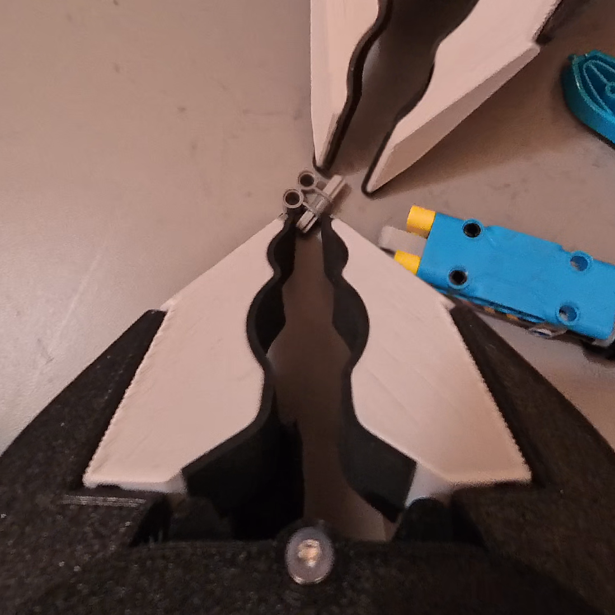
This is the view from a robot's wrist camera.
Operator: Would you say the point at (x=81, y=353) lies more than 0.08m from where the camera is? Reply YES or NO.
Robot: YES
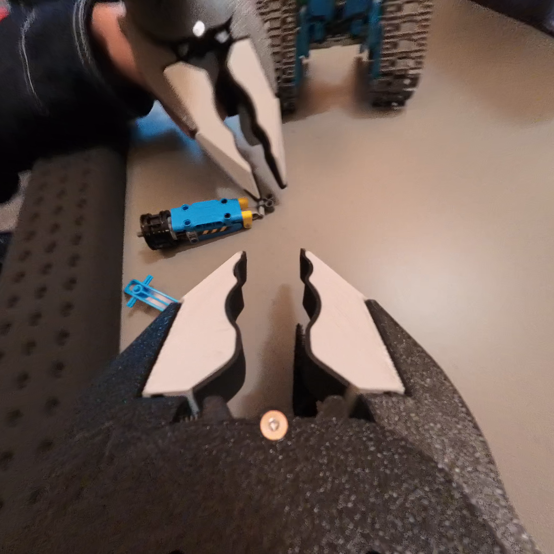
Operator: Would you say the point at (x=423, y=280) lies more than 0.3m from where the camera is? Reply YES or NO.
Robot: NO
